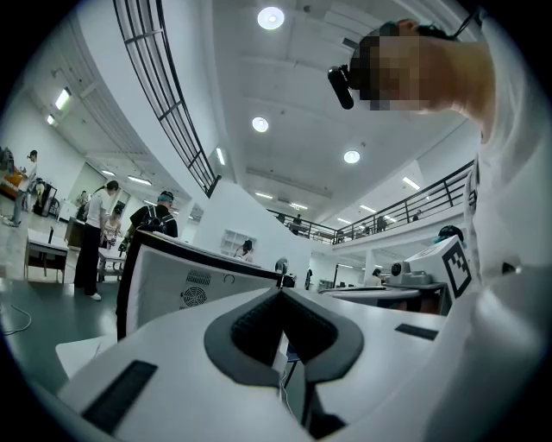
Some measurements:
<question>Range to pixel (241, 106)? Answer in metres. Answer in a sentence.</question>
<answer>Looking through the camera, pixel (241, 106) is about 3.319 m away.</answer>
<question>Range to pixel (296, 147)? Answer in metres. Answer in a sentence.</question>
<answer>Looking through the camera, pixel (296, 147) is about 4.555 m away.</answer>
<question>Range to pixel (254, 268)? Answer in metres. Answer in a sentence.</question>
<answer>Looking through the camera, pixel (254, 268) is about 0.350 m away.</answer>
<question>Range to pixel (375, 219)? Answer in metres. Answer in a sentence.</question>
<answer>Looking through the camera, pixel (375, 219) is about 4.188 m away.</answer>
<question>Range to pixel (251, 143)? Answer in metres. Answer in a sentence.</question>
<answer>Looking through the camera, pixel (251, 143) is about 4.816 m away.</answer>
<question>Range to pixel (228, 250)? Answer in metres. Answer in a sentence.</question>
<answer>Looking through the camera, pixel (228, 250) is about 3.669 m away.</answer>
